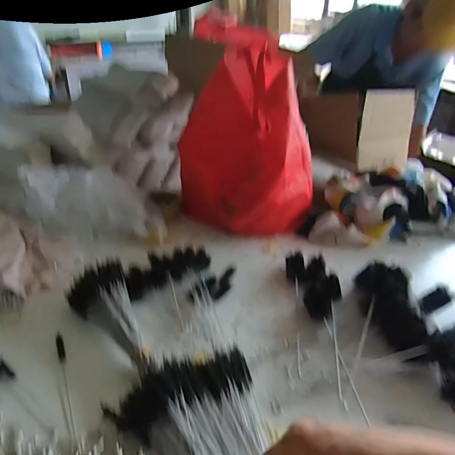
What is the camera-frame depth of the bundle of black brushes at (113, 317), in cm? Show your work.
Edges: (105, 261), (141, 373)
Real size parallel to the image plane ≈ 17.0 cm
Apparent size = √((141 − 105)² + (373 − 261)²) = 118 px
Focal length ≈ 380 px
Depth = focal length × real size ÷ apparent size = 380 × 17.0 ÷ 118 = 54.7 cm
